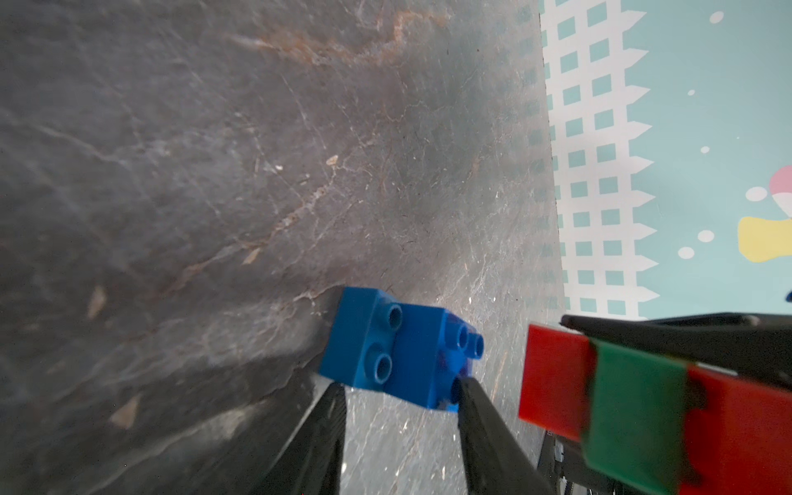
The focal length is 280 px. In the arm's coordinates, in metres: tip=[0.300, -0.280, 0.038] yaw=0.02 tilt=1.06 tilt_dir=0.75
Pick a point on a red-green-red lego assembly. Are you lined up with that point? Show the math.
Red-green-red lego assembly: pixel (634, 412)
Going straight down, the gripper lands at: (398, 396)
Gap right in the image ≈ 0.028 m
Gap up in the image ≈ 0.001 m
Image right, in the arm's axes = (cos(yaw), sin(yaw)) = (cos(0.02), sin(0.02)) = (1.000, 0.020)
Image up, in the arm's axes = (-sin(yaw), cos(yaw)) = (-0.020, 1.000)
Move = gap right × image right + gap up × image up = 0.028 × (1.000, 0.020) + 0.001 × (-0.020, 1.000) = (0.028, 0.002) m
Goal = tip + move = (0.300, -0.280) + (0.028, 0.002) = (0.328, -0.278) m
Distance to move = √(0.028² + 0.002²) = 0.028 m
Lined up (within 0.02 m)? 0.028 ≥ 0.02, so no
